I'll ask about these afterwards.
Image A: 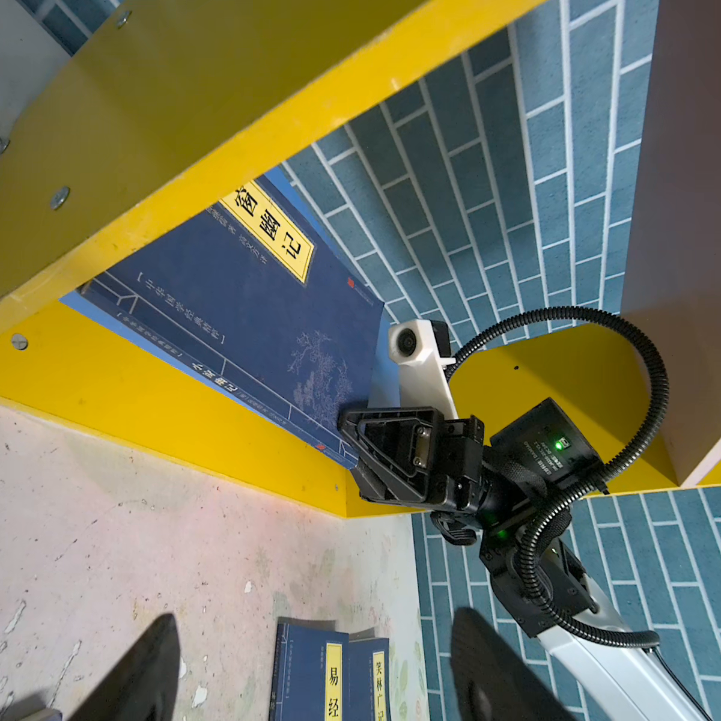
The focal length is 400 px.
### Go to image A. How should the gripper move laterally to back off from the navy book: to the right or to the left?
right

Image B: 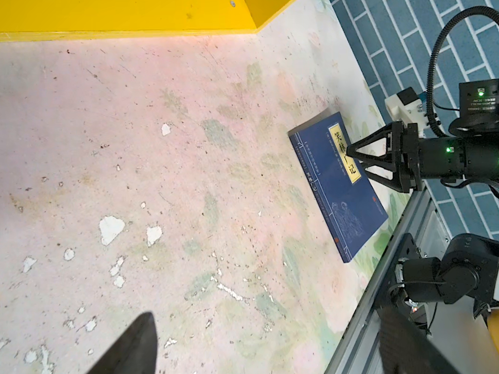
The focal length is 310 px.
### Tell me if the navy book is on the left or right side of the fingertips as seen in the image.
right

